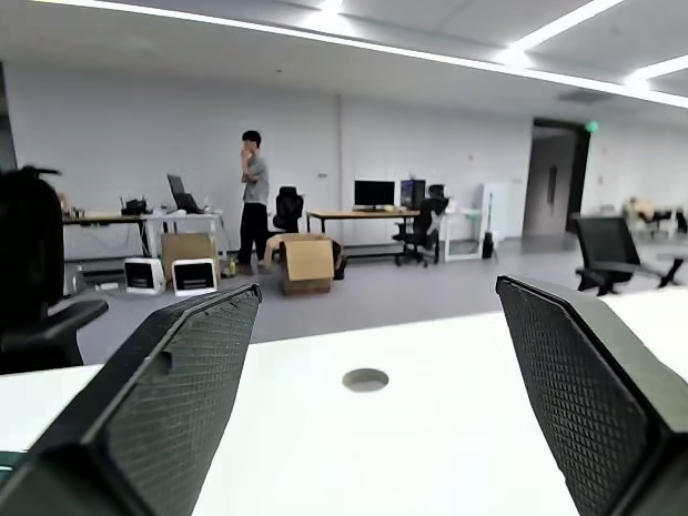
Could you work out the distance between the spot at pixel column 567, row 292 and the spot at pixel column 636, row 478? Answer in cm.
3.5 centimeters.

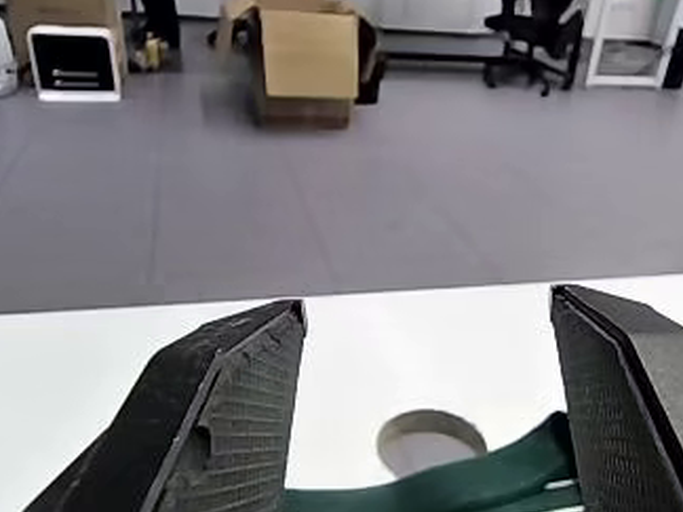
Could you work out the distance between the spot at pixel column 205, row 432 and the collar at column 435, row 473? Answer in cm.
23.8 centimeters.

